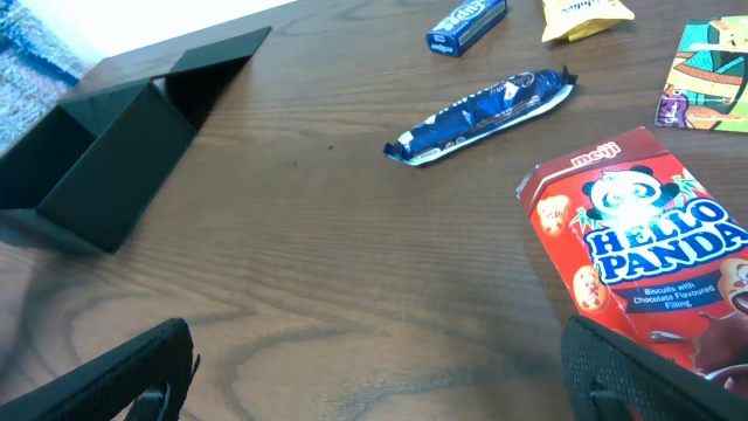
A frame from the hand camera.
Along the line the hand is pointing, how far ahead of the fingertips does the small blue packet near (526, 95) lie, in cm? Reply in plain English. Only counting the approach direction, the small blue packet near (526, 95) is forward of the fingertip plane by 21.1 cm.
how far till the fingertips are even with the Hello Panda box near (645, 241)
(in cm) Reply in plain English. To be level with the Hello Panda box, the gripper must still advance 7.3 cm.
side-to-side offset of the Hello Panda box from fingertips
(in cm) Reply in plain English. Lining my fingers up with the Hello Panda box takes a sideways move of 12.0 cm to the right.
Side offset from my fingertips to the small blue packet near (526, 95), in cm? Reply in plain English. To line the gripper up with the small blue packet near (526, 95), it needs to move 11.1 cm to the right.
